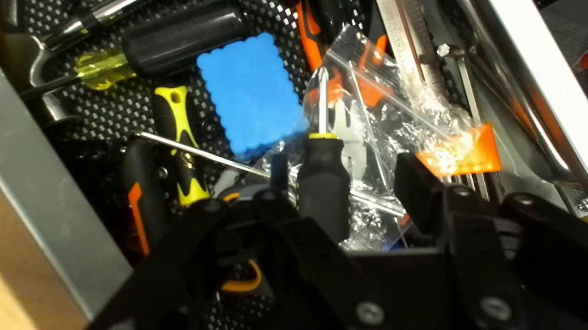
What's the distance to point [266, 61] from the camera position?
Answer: 19.7 cm
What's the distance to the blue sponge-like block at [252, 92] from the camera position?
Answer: 19.6 cm
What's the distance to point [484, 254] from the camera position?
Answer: 8.6 cm
